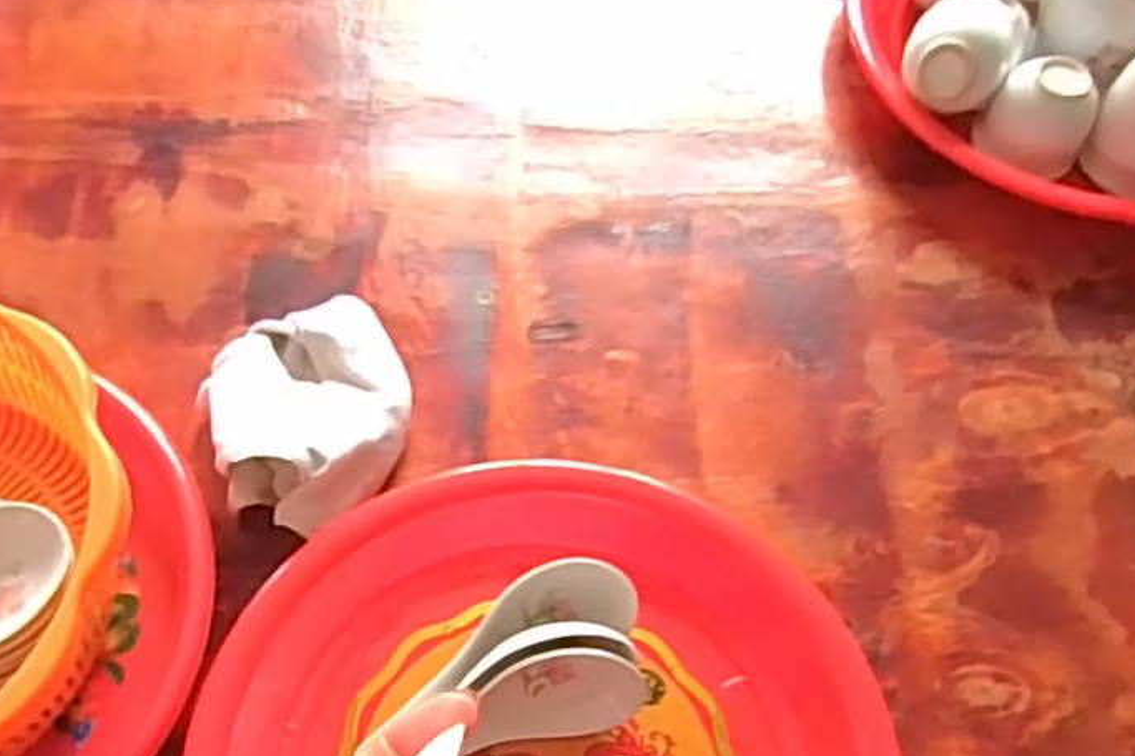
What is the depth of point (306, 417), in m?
0.44
